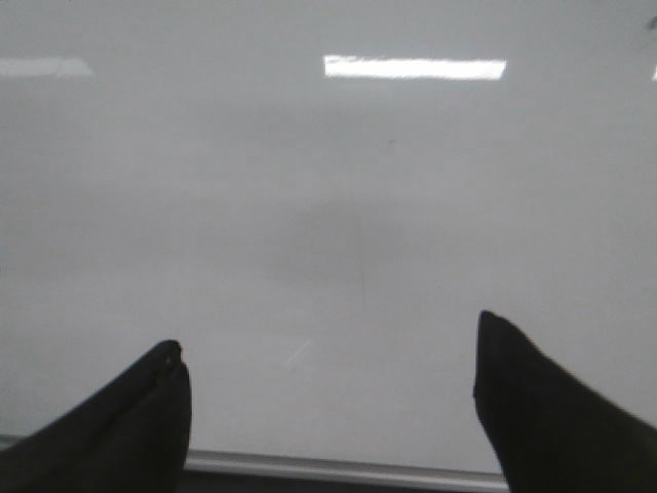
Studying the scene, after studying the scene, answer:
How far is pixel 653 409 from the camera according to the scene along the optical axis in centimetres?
32.4

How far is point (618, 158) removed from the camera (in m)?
0.299

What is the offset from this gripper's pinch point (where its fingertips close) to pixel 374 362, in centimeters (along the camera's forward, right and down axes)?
(22.6, 3.0, 5.4)

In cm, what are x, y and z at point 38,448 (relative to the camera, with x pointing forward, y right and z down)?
(7.3, -4.1, 3.1)

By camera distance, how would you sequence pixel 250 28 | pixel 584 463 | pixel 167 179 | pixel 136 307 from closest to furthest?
1. pixel 584 463
2. pixel 250 28
3. pixel 167 179
4. pixel 136 307

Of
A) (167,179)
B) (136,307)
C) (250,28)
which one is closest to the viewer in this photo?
(250,28)

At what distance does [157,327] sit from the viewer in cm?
35.8

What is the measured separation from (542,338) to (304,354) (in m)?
0.156

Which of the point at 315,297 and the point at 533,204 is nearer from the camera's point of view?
the point at 533,204

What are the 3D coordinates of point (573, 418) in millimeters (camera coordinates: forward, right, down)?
(77, 38, 28)

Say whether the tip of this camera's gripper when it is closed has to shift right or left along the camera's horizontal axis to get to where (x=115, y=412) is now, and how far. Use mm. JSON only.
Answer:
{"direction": "left", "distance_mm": 37}

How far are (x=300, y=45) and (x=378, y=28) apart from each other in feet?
0.155

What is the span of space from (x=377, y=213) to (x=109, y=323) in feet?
0.675

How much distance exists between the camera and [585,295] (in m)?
0.315

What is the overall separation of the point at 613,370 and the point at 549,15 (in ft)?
0.716

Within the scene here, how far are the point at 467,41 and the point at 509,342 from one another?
0.776 feet

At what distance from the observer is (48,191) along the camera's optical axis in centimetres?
34.4

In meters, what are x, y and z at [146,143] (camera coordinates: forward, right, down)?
(0.328, -0.115, -0.059)

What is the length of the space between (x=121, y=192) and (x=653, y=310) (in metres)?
0.345

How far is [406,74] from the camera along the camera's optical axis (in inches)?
11.88

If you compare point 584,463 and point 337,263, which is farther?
point 337,263

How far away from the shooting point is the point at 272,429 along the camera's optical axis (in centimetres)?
36.0

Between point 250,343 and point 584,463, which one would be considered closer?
point 584,463

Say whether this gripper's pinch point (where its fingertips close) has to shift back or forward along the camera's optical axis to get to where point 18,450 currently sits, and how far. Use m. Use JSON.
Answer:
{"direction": "back", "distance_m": 0.044}

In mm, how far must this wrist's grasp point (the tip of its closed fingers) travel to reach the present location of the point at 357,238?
210

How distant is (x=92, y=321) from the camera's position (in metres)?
0.363

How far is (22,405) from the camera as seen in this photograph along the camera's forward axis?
37.5 centimetres
